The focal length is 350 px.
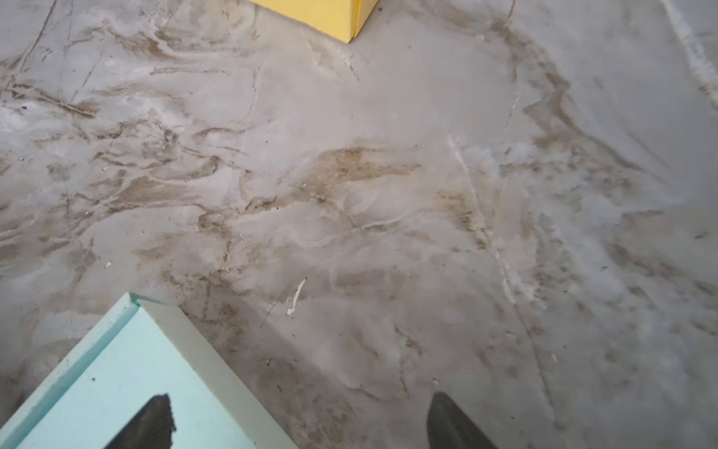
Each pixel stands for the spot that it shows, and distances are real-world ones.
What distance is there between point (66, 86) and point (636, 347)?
355 millimetres

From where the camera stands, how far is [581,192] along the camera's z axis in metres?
0.197

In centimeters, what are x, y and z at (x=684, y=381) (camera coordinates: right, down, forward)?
(13.3, 6.1, 17.4)

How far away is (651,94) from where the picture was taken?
0.215 m

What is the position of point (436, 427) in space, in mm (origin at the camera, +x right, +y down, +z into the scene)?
(19, 49, 95)

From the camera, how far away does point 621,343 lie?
177 mm

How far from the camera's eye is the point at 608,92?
0.215 metres

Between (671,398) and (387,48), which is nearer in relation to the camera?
(671,398)

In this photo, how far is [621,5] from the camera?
0.232m

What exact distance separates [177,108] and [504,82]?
0.655ft

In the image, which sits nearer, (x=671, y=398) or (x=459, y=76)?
(x=671, y=398)

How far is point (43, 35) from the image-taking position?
0.222 meters

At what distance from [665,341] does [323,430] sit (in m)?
0.154

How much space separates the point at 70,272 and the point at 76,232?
0.022 m

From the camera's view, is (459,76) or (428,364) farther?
(459,76)

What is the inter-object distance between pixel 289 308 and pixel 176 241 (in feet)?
0.245

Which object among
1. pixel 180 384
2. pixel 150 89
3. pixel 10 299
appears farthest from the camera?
pixel 150 89

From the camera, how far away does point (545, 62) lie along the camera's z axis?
22.0cm

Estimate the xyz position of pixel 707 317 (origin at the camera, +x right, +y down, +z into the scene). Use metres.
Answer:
(0.148, 0.037, 0.182)

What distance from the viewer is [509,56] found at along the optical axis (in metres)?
0.221

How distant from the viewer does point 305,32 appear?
0.224 metres

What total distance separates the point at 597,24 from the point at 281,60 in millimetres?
188

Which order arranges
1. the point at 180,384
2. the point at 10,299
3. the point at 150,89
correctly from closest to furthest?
the point at 180,384 < the point at 10,299 < the point at 150,89
